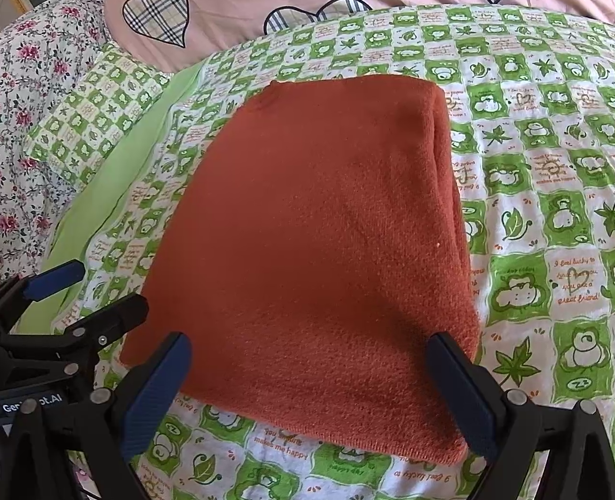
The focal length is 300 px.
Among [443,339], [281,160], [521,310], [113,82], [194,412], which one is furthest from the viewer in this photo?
[113,82]

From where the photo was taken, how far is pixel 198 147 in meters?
0.357

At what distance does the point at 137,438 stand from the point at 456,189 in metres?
0.201

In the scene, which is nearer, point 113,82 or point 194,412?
point 194,412

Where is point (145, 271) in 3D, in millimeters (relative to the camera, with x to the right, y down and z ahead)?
(-169, 22, 276)

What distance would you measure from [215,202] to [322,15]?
15.82 inches

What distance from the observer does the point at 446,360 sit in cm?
9.5

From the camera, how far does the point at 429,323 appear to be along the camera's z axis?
0.124 metres

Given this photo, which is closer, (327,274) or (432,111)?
(327,274)

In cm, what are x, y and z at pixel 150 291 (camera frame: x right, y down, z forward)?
(-12.6, 3.3, 21.2)

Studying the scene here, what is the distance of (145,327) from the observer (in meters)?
0.198

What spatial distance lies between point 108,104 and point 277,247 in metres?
0.627

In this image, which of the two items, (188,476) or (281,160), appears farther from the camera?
(281,160)

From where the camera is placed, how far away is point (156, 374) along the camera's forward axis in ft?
0.265

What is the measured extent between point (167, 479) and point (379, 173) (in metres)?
0.258

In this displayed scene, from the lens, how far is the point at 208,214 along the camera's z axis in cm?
22.2

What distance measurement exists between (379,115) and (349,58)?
0.182 meters

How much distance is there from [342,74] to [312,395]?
1.081ft

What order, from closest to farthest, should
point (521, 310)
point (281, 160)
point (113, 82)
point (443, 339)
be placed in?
point (443, 339) < point (521, 310) < point (281, 160) < point (113, 82)

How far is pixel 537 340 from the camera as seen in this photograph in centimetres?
11.9

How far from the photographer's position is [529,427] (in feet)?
0.167

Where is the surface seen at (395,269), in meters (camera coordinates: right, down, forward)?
(0.044, 0.010, 0.143)

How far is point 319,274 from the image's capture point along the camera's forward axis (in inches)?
6.26
